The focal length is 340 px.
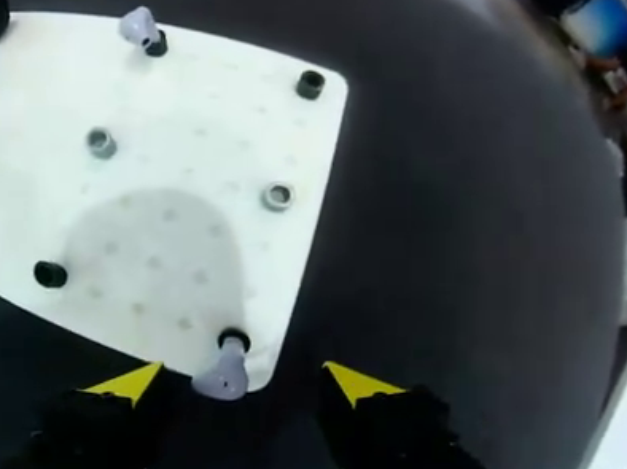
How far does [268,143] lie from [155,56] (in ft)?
0.246

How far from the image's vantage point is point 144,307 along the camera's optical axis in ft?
0.392

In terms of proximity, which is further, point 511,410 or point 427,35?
point 427,35

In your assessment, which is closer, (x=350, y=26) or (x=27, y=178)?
(x=27, y=178)

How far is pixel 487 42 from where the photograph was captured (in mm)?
226

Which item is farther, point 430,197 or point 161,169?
point 430,197

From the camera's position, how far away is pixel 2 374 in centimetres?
9.5

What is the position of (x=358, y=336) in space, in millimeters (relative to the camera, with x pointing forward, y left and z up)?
(148, -22, -46)

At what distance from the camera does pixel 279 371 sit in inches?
5.32

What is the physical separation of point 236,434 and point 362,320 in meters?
0.076

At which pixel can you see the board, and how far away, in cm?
(185, 196), 13.2 cm

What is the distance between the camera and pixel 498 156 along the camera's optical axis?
0.647 feet

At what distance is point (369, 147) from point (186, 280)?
109 mm

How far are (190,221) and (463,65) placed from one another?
0.215m

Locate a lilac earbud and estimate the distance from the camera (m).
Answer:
(218, 375), 0.093 m

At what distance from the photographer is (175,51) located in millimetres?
142

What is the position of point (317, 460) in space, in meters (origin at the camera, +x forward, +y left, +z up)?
(0.133, -0.006, -0.105)

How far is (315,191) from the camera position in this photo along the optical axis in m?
0.149

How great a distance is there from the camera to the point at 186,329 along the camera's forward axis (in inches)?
4.84
